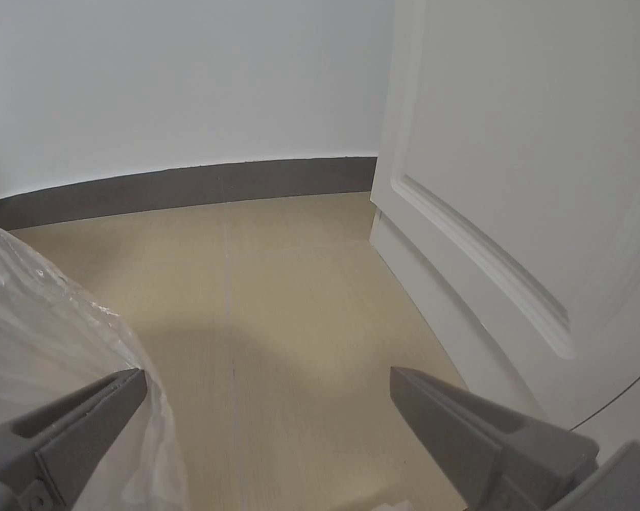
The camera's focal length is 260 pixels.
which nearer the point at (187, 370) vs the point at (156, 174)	point at (187, 370)
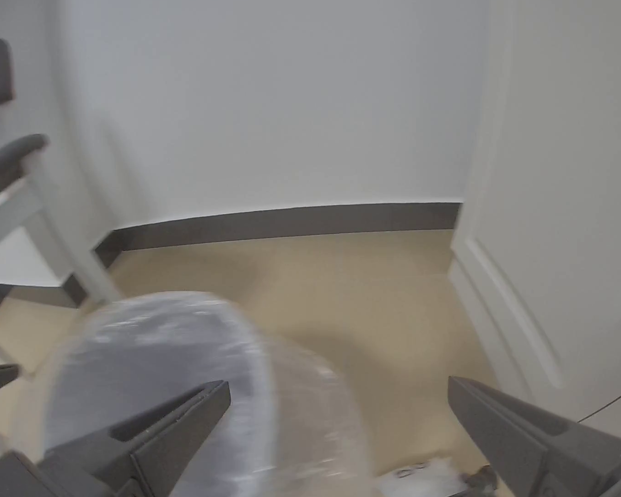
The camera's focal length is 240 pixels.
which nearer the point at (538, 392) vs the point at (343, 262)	point at (538, 392)
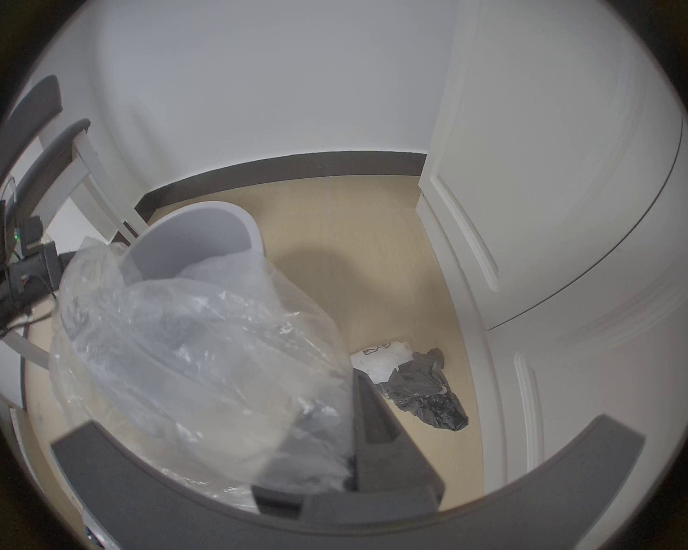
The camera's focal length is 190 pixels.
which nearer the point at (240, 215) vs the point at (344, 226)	point at (240, 215)
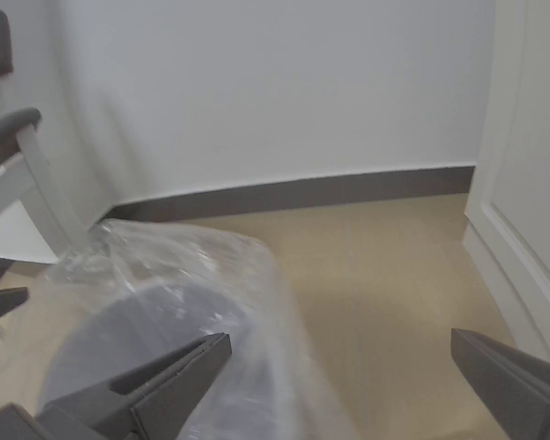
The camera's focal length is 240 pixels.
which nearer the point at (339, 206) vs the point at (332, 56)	point at (332, 56)
